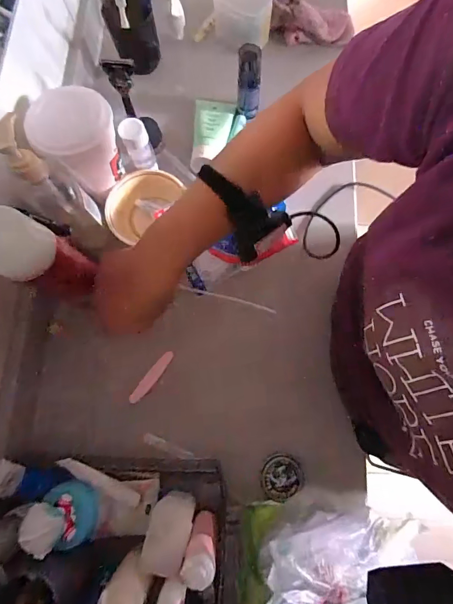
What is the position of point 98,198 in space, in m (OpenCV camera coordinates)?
(-0.177, -0.146, 0.540)

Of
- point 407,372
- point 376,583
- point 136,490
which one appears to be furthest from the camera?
point 136,490

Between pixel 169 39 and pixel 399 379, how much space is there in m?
0.65

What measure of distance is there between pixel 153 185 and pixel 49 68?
0.660 ft

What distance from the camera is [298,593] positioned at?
1.346 feet

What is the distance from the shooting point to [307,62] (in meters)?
0.64

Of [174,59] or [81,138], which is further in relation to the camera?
[174,59]

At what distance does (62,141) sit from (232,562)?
508 mm

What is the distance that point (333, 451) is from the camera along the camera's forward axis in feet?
1.76

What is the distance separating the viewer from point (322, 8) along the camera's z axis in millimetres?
602

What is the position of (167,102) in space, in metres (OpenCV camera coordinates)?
(-0.096, -0.328, 0.612)

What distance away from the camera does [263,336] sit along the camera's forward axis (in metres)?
0.58

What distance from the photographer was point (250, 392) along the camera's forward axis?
0.56 metres

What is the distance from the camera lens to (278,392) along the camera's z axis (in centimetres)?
56.9

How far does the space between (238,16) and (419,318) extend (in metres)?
0.59

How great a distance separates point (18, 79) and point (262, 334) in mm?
456

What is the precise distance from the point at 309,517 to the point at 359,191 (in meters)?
0.44

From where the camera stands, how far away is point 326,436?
547 mm

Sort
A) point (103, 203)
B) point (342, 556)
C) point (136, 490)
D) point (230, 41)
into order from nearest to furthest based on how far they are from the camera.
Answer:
point (342, 556) → point (136, 490) → point (103, 203) → point (230, 41)

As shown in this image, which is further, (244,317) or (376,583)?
(244,317)

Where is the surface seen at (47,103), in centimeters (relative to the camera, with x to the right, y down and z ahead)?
(-20.3, -22.6, 43.3)

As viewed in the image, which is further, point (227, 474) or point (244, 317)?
point (244, 317)

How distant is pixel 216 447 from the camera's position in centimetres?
53.0
